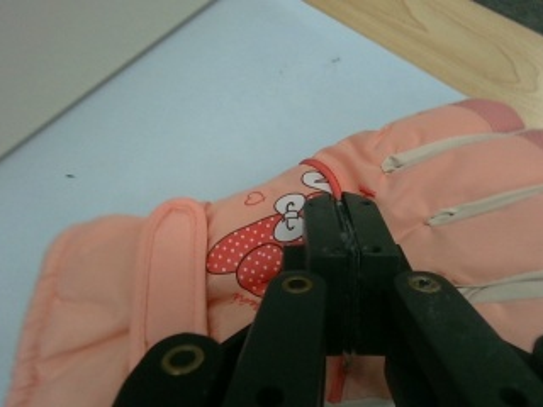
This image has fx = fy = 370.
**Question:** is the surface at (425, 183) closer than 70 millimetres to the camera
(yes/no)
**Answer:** no

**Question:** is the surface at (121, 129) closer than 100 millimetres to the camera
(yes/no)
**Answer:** no

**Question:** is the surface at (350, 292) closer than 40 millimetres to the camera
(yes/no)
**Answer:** no

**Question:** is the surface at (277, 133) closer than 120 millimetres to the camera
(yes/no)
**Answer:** no

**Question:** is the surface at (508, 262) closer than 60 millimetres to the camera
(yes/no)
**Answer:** no

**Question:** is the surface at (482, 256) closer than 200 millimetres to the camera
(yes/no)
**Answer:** yes

